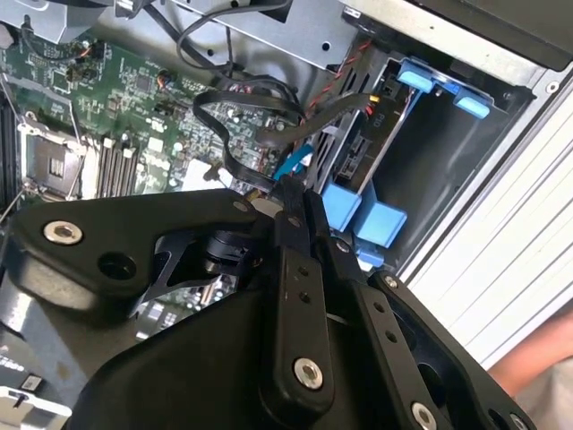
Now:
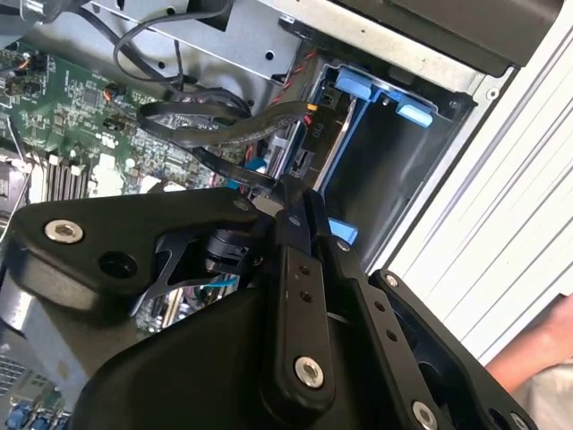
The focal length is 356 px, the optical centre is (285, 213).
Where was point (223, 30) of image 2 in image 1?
[283, 21]
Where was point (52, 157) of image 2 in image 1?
[106, 140]
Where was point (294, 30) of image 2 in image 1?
[358, 23]
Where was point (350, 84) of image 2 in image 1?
[412, 77]
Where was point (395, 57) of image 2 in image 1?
[459, 52]
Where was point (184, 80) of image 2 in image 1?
[233, 67]
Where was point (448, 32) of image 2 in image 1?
[513, 29]
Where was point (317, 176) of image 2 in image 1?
[372, 163]
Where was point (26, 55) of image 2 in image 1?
[85, 44]
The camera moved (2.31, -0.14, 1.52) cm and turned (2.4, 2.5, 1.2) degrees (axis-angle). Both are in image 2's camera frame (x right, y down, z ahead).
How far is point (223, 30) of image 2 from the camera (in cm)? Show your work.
In image 1: (283, 21)
Lens distortion: small
Corrected for the turn = (283, 21) rotated by (-2.4, -2.5, -1.2) degrees = (264, 40)
Disparity in x = 264 - 223 = 41 px
Pixels from centre = 264 - 285 = -21 px
Depth = (focal length * move right - pixels from centre * move ahead) / disparity = (356 * 2.31 - (-21) * 1.52) / 41 = (822.36 - (-31.92)) / 41 = 854.28 / 41 = 20.8 cm
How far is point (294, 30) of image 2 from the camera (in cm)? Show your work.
In image 1: (358, 23)
Lens distortion: small
Corrected for the turn = (358, 23) rotated by (-2.4, -2.5, -1.2) degrees = (337, 42)
Disparity in x = 337 - 294 = 43 px
Pixels from centre = 337 - 285 = 52 px
Depth = (focal length * move right - pixels from centre * move ahead) / disparity = (356 * 2.31 - 52 * 1.52) / 43 = (822.36 - 79.04) / 43 = 743.32 / 43 = 17.3 cm
